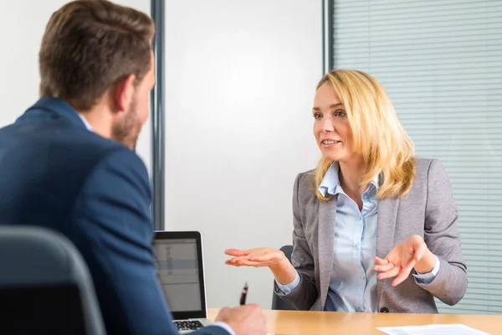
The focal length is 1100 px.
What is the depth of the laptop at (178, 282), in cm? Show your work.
Edge pixels: (175, 231), (187, 332)
Physical span ≈ 22.6 cm
Span in pixels = √((187 - 175)² + (332 - 231)²) = 102 px
Depth = focal length · physical span / span in pixels = 1100 · 22.6 / 102 = 243.7 cm
